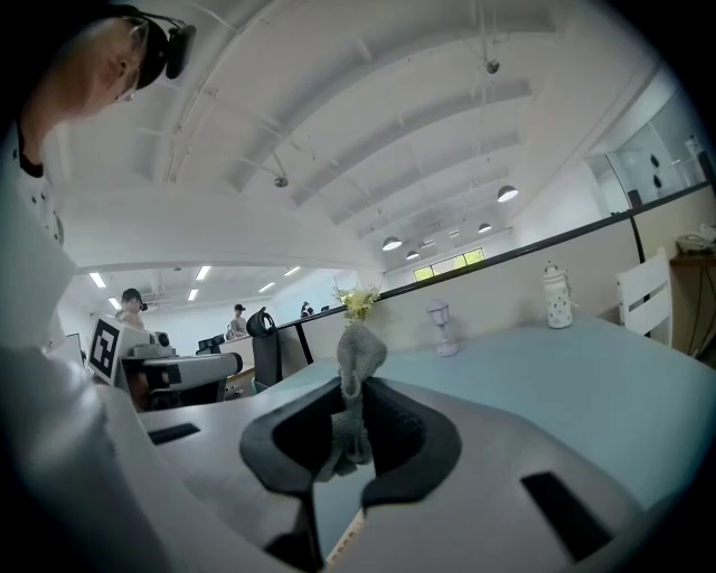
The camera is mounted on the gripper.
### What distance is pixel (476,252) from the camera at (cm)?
465.3 centimetres

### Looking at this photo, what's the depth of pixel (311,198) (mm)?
3535 millimetres

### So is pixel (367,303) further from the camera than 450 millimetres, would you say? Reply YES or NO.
YES

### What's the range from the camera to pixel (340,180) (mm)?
3322 millimetres

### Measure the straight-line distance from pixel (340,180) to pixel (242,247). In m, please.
2.484 metres

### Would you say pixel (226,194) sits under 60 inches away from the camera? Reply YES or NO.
NO

